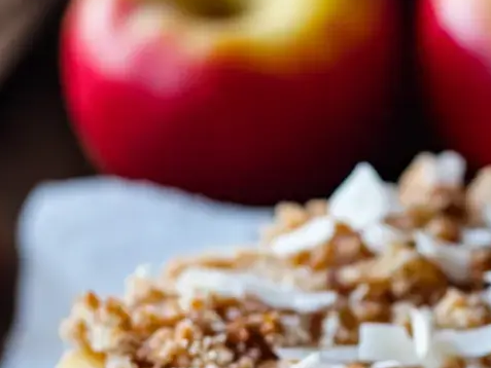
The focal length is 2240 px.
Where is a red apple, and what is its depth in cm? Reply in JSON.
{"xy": [235, 47], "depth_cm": 43.5}
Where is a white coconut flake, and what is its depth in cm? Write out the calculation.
Position in the image: (251, 287)
Opposite edges: (176, 280), (336, 302)
Size in pixels = √((336 - 176)² + (302 - 280)²) = 162 px
Real size ≈ 2.4 cm
Distance = focal length × real size / size in pixels = 2240 × 2.4 / 162 = 33.2 cm
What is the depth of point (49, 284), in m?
0.419
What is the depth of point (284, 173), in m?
0.454
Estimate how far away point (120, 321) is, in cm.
32.7
